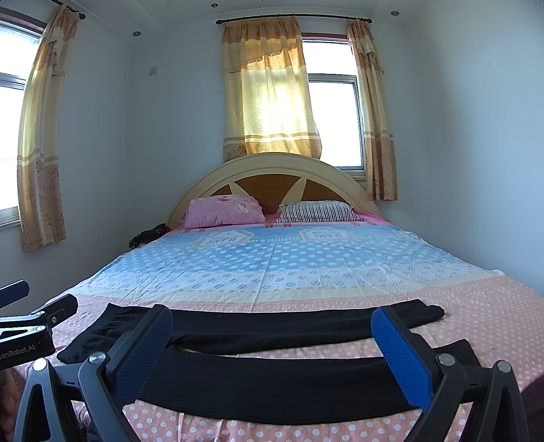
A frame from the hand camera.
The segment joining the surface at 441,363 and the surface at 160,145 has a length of 2.51 meters.
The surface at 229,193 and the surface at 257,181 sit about 0.27 meters from each other.
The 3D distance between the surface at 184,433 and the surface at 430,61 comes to 2.75 meters.
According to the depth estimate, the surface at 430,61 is 1.51 meters from the camera.
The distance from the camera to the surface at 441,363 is 0.06 meters.
